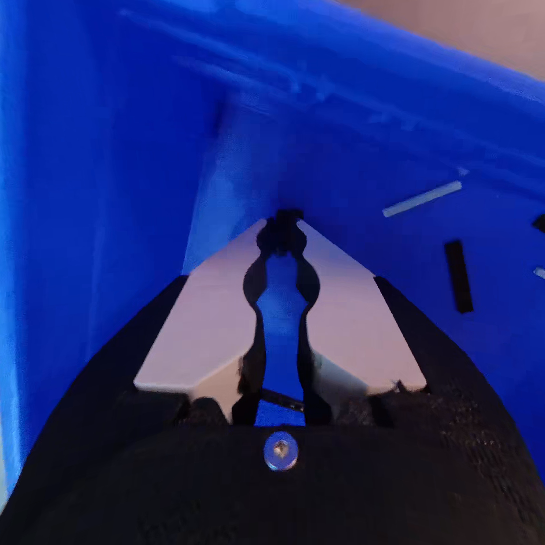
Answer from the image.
Can you measure pixel [180, 513] to pixel [417, 451] in mm?
39 millimetres
distance from camera to pixel [180, 513] in mm?
47 millimetres
How far from the camera would you say pixel [326, 188] is in mm?
148 millimetres
Which one is more distant from the lens: pixel [67, 523] or pixel [189, 368]?
pixel [189, 368]
